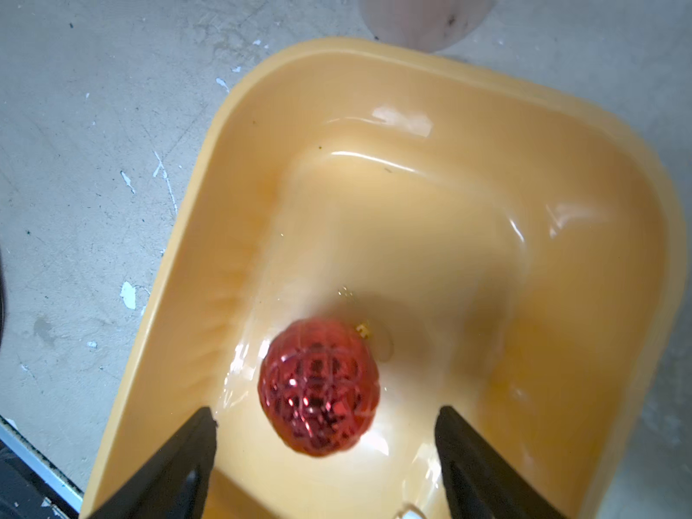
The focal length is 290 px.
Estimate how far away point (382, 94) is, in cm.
12.9
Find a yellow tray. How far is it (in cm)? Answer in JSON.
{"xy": [584, 189], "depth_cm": 10.8}
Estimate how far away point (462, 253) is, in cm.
15.4
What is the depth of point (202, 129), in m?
0.190
